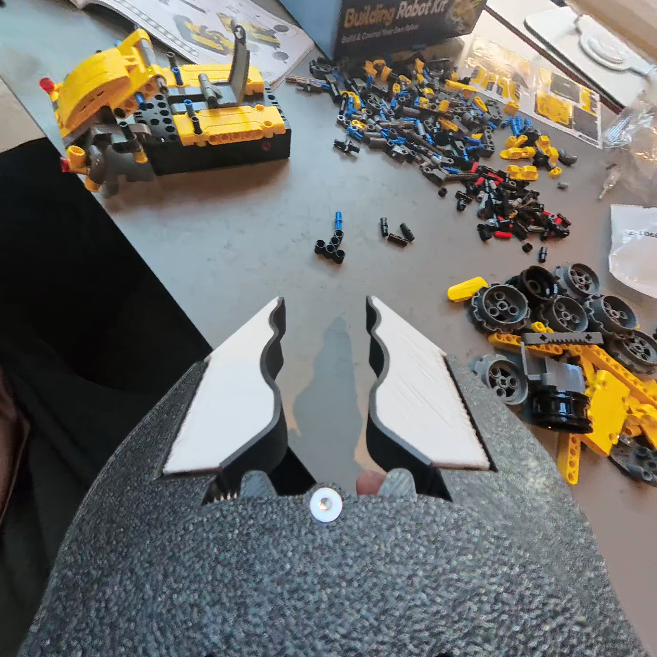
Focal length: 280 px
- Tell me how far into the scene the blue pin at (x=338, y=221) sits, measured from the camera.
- 21 centimetres
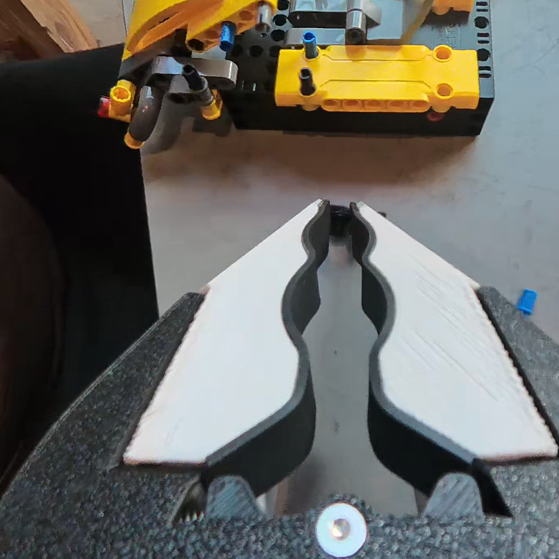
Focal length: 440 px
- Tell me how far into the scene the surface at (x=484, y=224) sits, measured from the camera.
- 16 centimetres
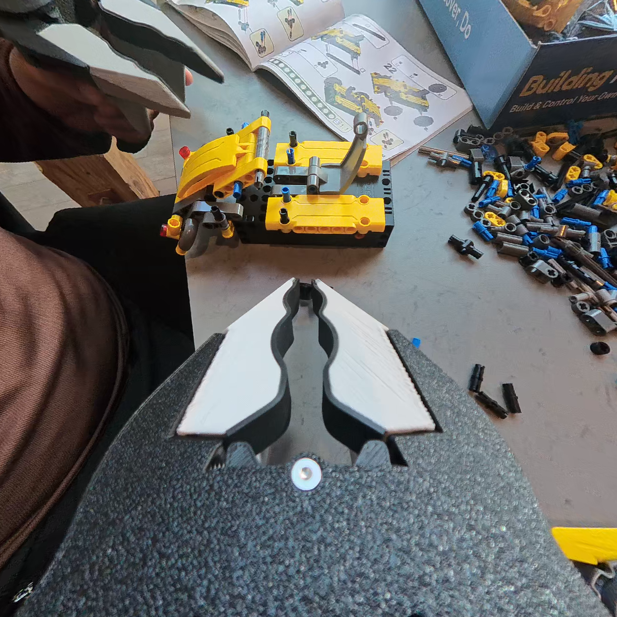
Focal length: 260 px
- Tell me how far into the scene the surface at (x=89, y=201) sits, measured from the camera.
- 86 centimetres
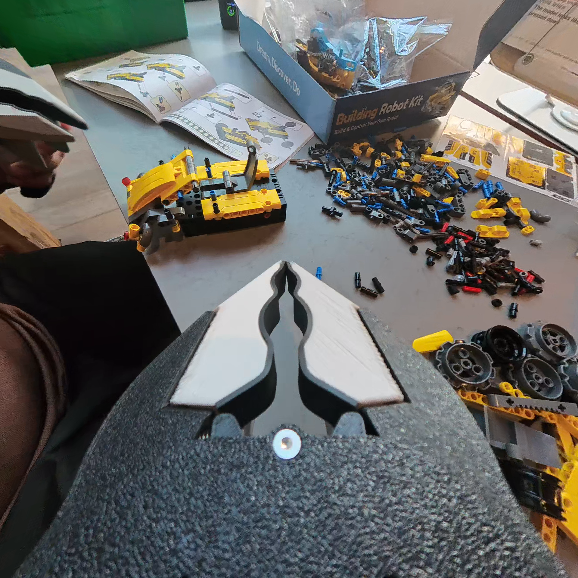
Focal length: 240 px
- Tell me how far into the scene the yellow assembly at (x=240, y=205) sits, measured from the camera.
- 23 centimetres
